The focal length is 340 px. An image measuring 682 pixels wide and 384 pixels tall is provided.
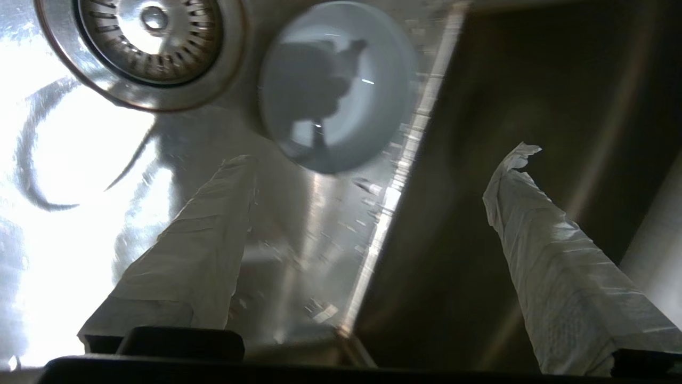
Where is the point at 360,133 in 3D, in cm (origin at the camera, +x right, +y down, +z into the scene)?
(1.6, -5.1, 29.4)

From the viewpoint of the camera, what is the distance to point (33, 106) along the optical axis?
0.634ft

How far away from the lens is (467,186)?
0.924 feet

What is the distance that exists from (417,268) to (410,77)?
0.554 feet

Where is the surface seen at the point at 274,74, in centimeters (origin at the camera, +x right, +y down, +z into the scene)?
(-4.8, -8.4, 24.4)

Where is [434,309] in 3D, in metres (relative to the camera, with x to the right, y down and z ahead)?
(0.082, 0.103, 0.306)

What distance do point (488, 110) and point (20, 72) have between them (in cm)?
30.2

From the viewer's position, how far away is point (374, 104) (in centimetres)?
29.0

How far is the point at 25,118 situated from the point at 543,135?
322 mm

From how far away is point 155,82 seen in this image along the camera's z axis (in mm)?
215

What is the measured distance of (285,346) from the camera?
0.336 metres

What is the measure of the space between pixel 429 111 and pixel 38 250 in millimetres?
307

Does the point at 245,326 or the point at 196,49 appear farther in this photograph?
the point at 245,326

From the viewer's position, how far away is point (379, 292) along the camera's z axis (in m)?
0.351

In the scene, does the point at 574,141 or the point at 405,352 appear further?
the point at 405,352

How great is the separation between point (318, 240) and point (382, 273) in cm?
8.1

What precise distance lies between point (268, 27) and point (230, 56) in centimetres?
3.3

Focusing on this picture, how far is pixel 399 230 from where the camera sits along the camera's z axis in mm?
335

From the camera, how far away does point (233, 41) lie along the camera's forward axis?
0.736ft

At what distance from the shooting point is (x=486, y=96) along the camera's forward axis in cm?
27.0
